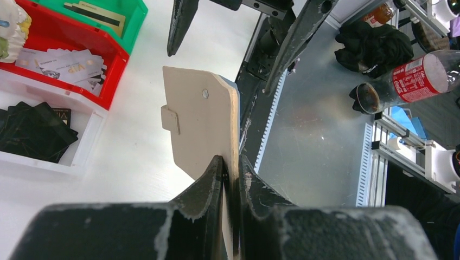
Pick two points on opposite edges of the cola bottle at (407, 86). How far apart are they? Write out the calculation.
True size ≈ 10.2 cm
Endpoints: (401, 65), (413, 102)
Apparent size = √((413 - 401)² + (102 - 65)²) = 39 px
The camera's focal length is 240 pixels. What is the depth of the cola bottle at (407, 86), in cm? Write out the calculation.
Distance from the camera = focal length × true size / apparent size = 240 × 10.2 / 39 = 62.8 cm
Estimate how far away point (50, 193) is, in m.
0.382
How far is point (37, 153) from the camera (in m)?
0.379
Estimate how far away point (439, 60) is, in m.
0.564
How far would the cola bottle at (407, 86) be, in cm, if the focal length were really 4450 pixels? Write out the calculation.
Distance from the camera = focal length × true size / apparent size = 4450 × 10.2 / 39 = 1163.8 cm
